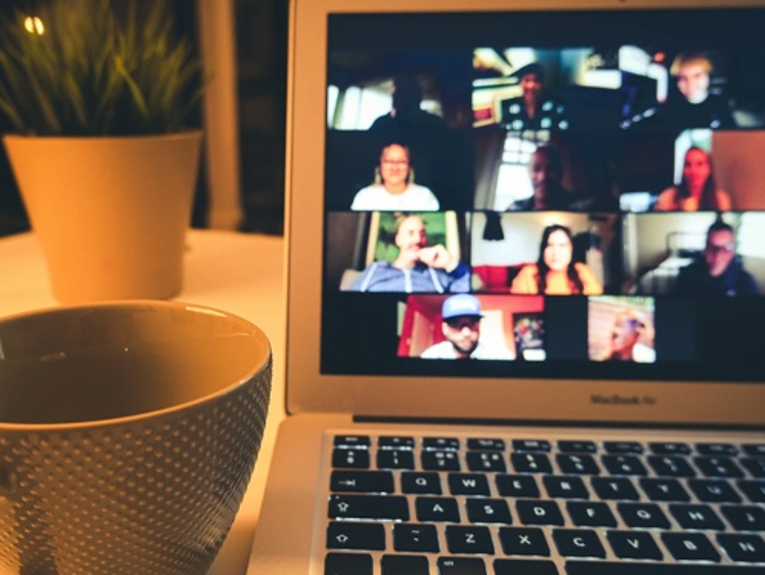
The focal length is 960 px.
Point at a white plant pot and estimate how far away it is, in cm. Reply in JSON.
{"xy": [109, 211], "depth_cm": 55.2}
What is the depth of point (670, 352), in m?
0.461
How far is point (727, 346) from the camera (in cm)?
46.0
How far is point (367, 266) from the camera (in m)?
0.465
